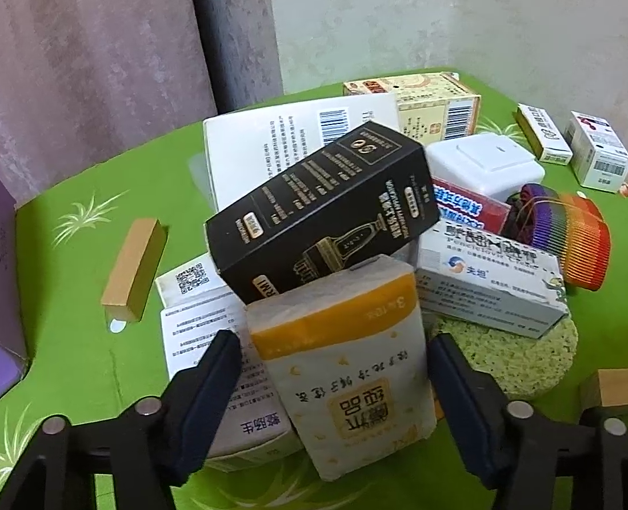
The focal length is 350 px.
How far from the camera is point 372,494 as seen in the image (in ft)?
0.392

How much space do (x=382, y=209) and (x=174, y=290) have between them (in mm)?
118

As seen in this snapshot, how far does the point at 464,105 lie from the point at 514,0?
0.173 m

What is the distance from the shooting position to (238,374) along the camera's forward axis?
10.9 cm

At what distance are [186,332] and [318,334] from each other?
0.063 metres

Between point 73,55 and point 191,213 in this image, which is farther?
point 73,55

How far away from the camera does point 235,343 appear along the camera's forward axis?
0.358ft

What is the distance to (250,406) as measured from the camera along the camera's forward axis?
0.111 m

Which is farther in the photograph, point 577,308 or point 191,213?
point 191,213

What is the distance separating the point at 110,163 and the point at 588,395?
40.5 cm

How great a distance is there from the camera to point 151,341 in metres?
0.175

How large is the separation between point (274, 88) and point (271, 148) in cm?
24.5

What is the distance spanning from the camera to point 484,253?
0.134 m

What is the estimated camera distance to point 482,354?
13.8 centimetres

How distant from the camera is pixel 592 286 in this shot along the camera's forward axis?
14.3cm

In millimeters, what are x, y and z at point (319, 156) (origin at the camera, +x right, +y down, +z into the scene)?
(2, -39, 135)

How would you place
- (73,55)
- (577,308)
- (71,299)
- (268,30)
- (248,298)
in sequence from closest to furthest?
(248,298) < (577,308) < (71,299) < (268,30) < (73,55)

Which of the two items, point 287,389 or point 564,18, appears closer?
point 287,389

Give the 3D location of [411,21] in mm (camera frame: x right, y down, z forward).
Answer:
(107, -266, 326)

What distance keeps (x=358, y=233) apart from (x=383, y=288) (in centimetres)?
3.1

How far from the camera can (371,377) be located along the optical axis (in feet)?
0.340

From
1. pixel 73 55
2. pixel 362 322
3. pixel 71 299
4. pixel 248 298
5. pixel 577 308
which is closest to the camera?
pixel 362 322

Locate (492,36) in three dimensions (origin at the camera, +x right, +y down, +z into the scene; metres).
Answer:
(0.194, -0.240, 0.297)
